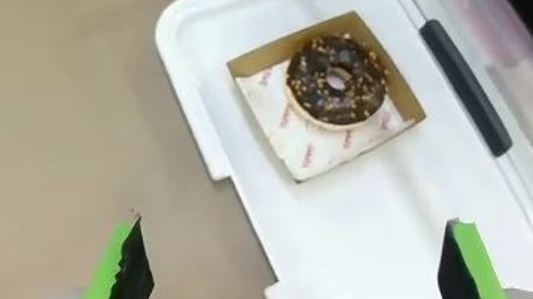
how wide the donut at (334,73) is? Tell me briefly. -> Somewhere near 92 millimetres.
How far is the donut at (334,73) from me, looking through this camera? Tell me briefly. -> 499 millimetres from the camera.
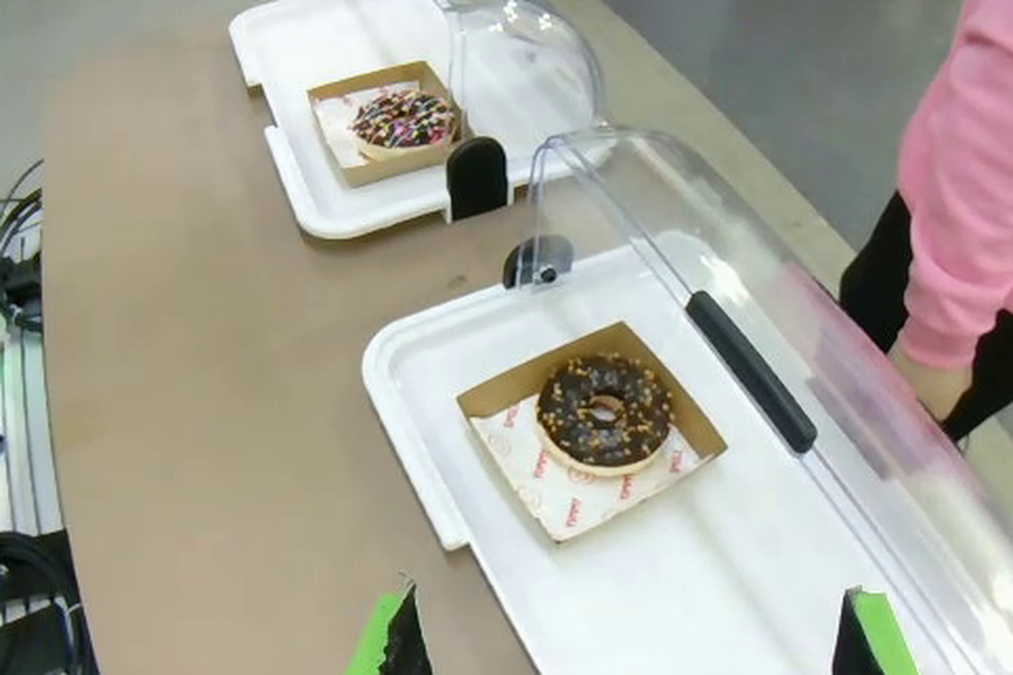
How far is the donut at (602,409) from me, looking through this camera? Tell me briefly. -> 522 millimetres from the camera.
